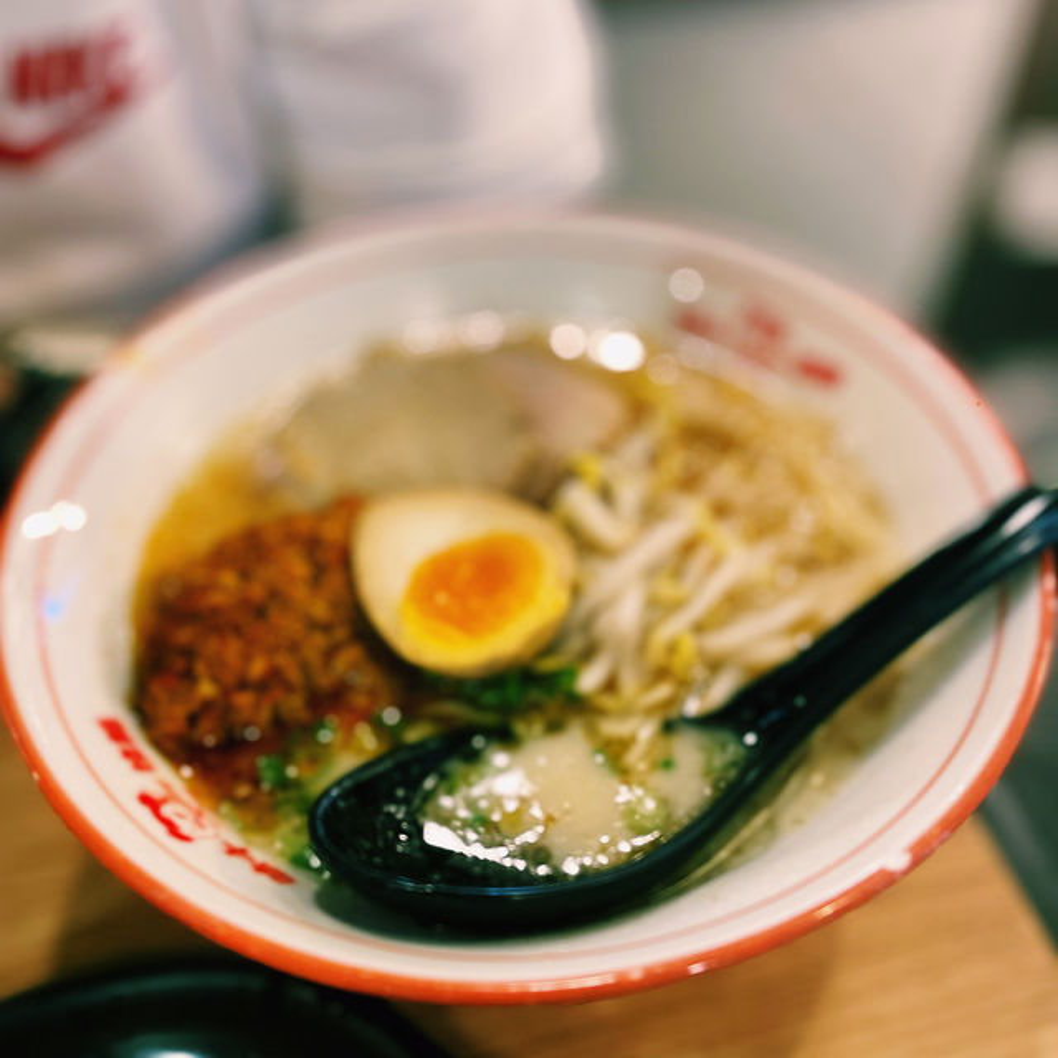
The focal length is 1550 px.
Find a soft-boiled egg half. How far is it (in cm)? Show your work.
Position in the image: (462, 577)
Endpoints: (352, 549), (567, 604)
Size in pixels = √((567 - 352)² + (604 - 549)²) = 222 px
Physical size ≈ 4.6 cm
Depth = focal length × physical size / size in pixels = 1550 × 4.6 / 222 = 32.1 cm
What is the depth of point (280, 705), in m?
0.31
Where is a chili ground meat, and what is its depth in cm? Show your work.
Position in the image: (260, 638)
Endpoints: (144, 724), (356, 509)
Size in pixels = √((356 - 144)² + (724 - 509)²) = 302 px
Physical size ≈ 6.1 cm
Depth = focal length × physical size / size in pixels = 1550 × 6.1 / 302 = 31.3 cm
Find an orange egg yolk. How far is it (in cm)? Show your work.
Position in the image: (476, 584)
Endpoints: (410, 607), (541, 561)
Size in pixels = √((541 - 410)² + (607 - 561)²) = 139 px
Physical size ≈ 2.9 cm
Depth = focal length × physical size / size in pixels = 1550 × 2.9 / 139 = 32.3 cm
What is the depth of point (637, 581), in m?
0.34
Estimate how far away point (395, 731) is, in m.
0.31
